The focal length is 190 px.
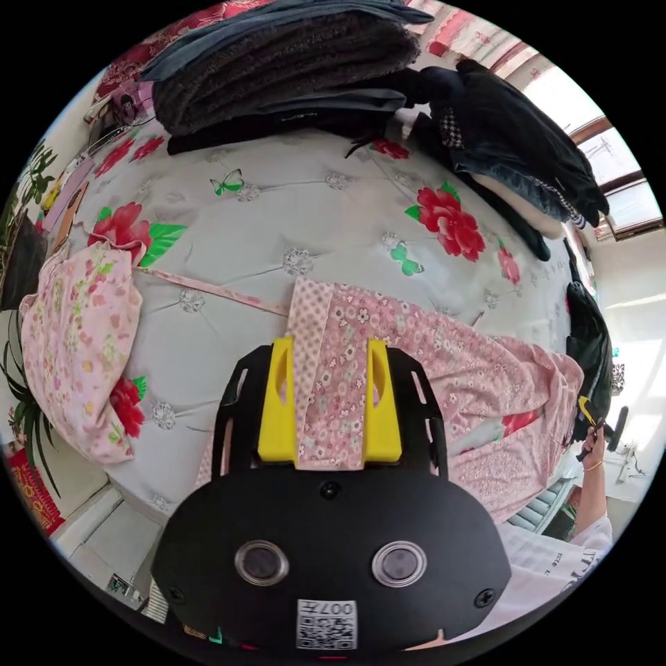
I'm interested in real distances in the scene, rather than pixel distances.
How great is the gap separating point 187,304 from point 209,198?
0.491ft

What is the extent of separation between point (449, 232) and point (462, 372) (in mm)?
225

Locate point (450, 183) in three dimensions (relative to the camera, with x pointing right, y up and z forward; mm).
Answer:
(238, 324, 283)

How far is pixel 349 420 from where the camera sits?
196 mm

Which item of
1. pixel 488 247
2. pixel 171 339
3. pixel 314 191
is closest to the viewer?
pixel 171 339

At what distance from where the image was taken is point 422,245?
0.805 ft

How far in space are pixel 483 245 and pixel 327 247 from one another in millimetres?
304

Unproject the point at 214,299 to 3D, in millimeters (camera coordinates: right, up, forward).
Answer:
(-131, 44, 184)

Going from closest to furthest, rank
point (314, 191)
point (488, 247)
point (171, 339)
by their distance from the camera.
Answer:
1. point (171, 339)
2. point (314, 191)
3. point (488, 247)

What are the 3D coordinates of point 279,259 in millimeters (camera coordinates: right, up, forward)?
(-63, 90, 202)

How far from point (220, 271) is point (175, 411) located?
0.165m

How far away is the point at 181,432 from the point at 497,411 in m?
0.450

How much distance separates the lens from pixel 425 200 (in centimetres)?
25.8

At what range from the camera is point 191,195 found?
0.588ft

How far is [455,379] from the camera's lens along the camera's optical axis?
0.222 m

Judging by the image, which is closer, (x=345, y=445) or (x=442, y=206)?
(x=345, y=445)

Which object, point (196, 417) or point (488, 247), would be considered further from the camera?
point (488, 247)

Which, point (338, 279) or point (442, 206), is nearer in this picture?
point (338, 279)

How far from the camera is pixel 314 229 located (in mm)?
213

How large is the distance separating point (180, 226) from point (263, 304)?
0.539ft

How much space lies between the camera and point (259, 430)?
0.067 meters

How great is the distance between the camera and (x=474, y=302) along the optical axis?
0.847ft

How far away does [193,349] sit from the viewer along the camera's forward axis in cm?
17.6
